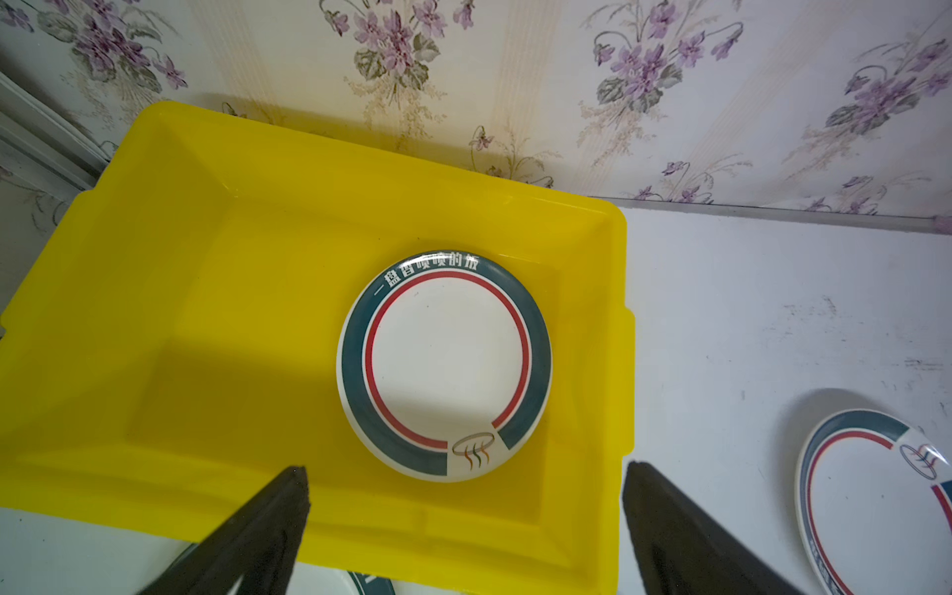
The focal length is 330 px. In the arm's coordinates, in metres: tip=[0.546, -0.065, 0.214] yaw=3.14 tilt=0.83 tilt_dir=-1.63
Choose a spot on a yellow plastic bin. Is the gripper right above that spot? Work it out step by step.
Yellow plastic bin: pixel (173, 319)
Spot straight below the gripper: (452, 450)
Error right in the picture ≈ -0.236 m
Error up in the picture ≈ 0.097 m
Picture right, in the arm's axes = (cos(yaw), sin(yaw)) = (cos(3.14), sin(3.14)) = (-1.000, 0.002)
Picture up, in the arm's axes = (-sin(yaw), cos(yaw)) = (-0.002, -1.000)
Move = error right × picture right + error up × picture up = -0.236 × (-1.000, 0.002) + 0.097 × (-0.002, -1.000) = (0.236, -0.097) m
Target = tip + move = (0.546, -0.065) + (0.236, -0.097) = (0.782, -0.162) m
Distance to move = √(0.236² + (-0.097)²) = 0.255 m
Lined up (within 0.02 m)? 0.255 ≥ 0.02, so no
